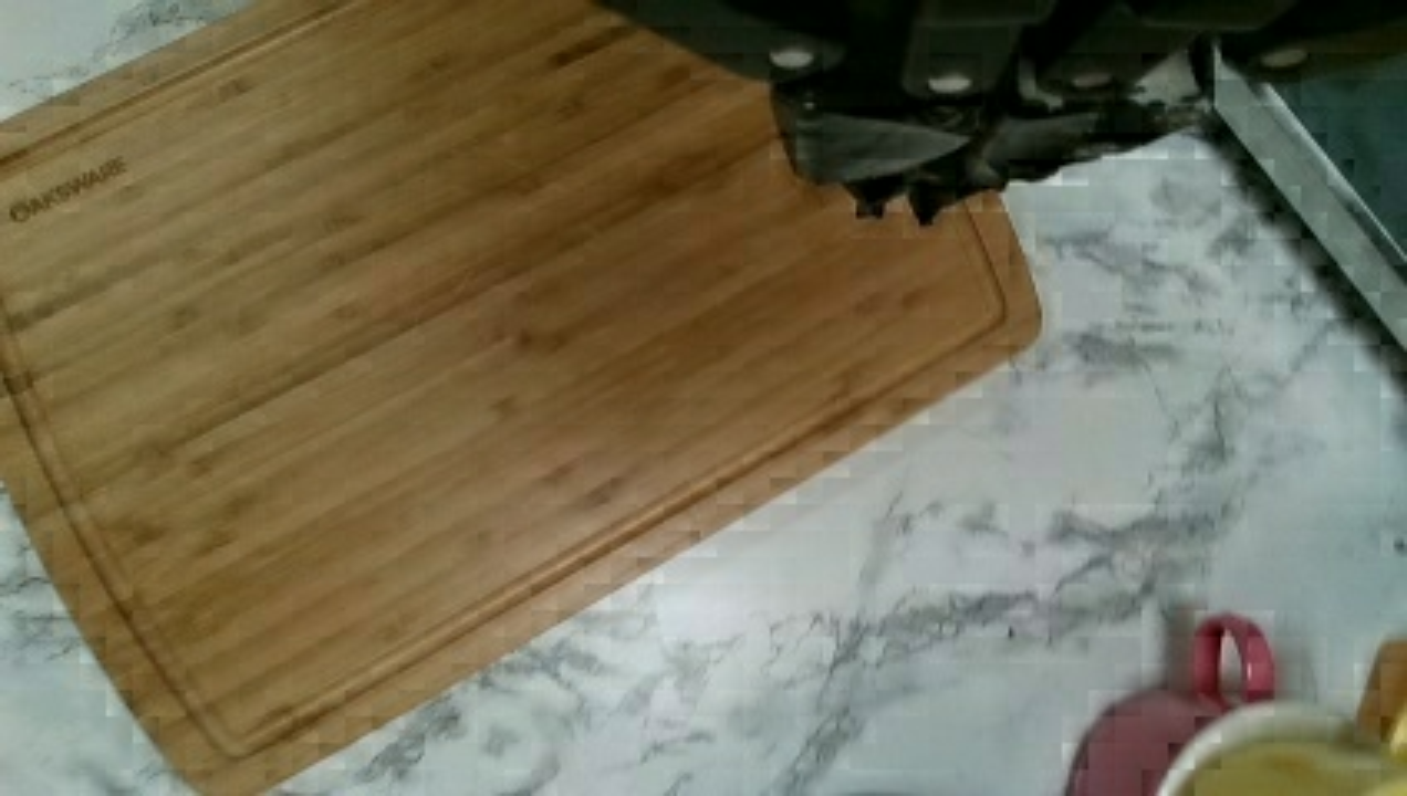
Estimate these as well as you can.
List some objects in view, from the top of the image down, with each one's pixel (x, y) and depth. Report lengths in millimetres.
1. wooden cutting board: [353, 353]; 425 mm
2. red mug: [1133, 744]; 417 mm

